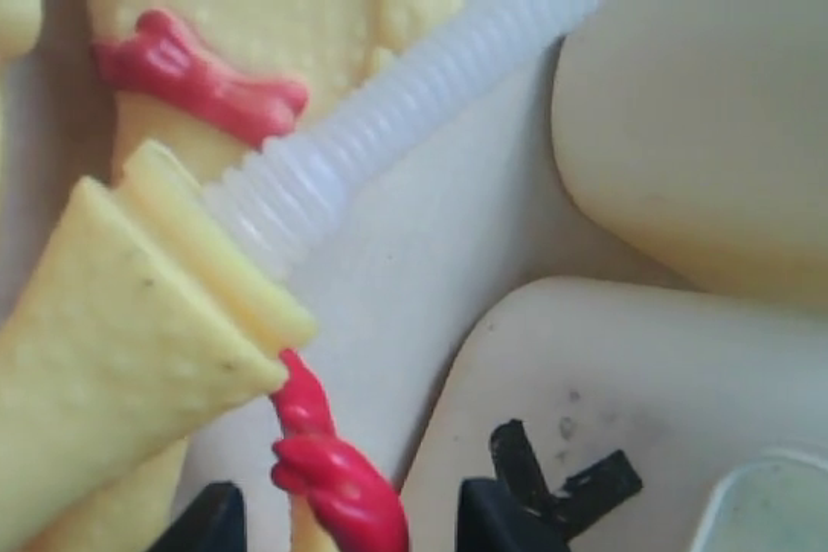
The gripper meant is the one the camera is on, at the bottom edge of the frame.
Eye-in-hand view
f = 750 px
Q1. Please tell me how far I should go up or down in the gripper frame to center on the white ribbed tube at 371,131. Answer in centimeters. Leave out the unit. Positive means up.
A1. 6.1

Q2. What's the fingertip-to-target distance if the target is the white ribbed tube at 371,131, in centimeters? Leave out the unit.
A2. 6.2

